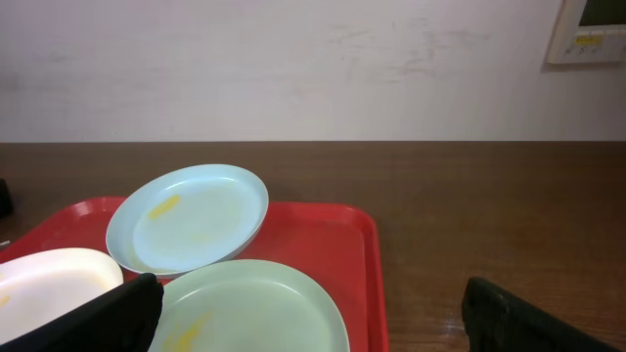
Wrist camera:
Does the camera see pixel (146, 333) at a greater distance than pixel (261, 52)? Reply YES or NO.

NO

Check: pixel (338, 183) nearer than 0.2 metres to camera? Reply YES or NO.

NO

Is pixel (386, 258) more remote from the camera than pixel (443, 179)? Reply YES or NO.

NO

